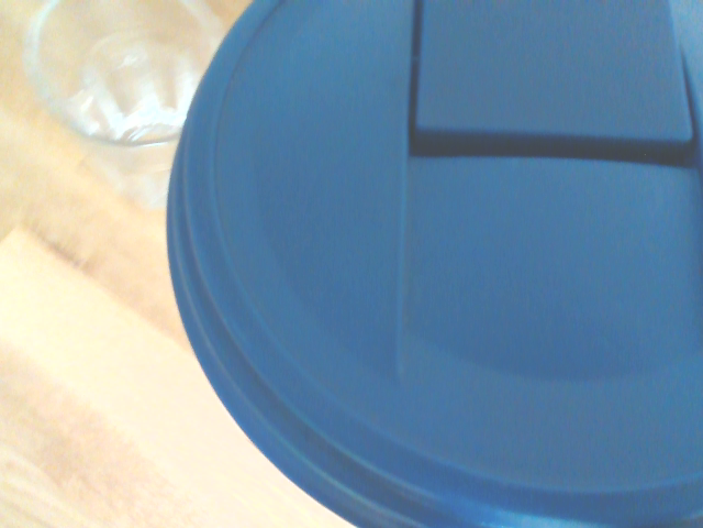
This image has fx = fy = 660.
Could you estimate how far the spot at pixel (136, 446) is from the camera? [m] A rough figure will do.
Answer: Looks like 0.39m.
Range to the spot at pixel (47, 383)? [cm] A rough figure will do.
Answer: 39cm from the camera.
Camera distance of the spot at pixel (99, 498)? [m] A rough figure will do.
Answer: Close to 0.38m.
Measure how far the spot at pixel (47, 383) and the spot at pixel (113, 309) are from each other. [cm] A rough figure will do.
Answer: Just about 5cm.
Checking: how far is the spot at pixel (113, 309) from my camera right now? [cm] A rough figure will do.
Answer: Its depth is about 40cm.
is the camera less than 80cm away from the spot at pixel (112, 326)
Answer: yes
